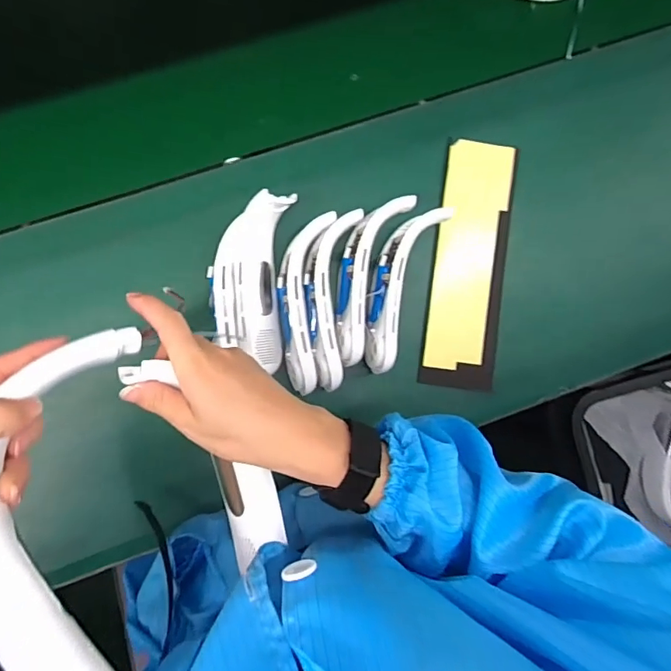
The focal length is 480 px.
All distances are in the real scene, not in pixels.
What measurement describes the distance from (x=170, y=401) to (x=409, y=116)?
43.7cm

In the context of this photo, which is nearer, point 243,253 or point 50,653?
point 50,653

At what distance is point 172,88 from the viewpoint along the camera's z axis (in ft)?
1.757

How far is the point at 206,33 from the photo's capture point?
2.629 ft

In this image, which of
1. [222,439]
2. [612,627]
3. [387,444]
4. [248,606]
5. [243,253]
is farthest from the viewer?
[243,253]

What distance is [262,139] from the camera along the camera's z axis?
1.893 ft

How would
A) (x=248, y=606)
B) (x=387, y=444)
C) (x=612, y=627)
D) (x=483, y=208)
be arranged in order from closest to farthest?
1. (x=612, y=627)
2. (x=248, y=606)
3. (x=387, y=444)
4. (x=483, y=208)

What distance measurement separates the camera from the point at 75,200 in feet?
1.800

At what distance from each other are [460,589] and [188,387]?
188 mm

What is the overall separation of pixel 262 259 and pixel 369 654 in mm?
390

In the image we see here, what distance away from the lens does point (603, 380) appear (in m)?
0.656

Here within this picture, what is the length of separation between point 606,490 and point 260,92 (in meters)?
0.984

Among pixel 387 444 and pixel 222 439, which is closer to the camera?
pixel 222 439

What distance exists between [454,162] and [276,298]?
0.275 m

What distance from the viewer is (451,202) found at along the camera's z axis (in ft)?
1.920

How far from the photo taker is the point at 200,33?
0.798 metres

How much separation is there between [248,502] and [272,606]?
96 millimetres

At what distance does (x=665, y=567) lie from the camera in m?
0.266

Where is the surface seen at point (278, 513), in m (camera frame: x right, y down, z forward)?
(-0.043, 0.124, 0.345)

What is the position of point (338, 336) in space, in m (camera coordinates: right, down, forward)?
(0.000, -0.001, 0.531)

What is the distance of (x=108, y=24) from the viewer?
71.6 centimetres

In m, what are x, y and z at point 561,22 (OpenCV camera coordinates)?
(0.288, -0.407, 0.609)

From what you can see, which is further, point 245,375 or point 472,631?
point 245,375
